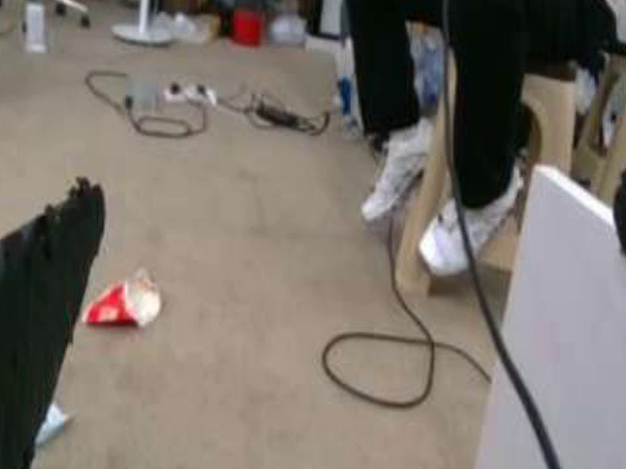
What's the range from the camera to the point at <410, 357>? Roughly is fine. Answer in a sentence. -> I'd estimate 127 cm.
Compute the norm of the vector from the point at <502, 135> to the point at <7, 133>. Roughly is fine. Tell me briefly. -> Roughly 149 cm in a straight line.
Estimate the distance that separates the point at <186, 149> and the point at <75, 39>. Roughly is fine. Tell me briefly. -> Roughly 149 cm.
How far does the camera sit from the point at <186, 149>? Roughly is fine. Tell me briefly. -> About 209 cm from the camera.
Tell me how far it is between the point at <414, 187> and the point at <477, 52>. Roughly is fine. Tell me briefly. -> Best guess: 49 cm.
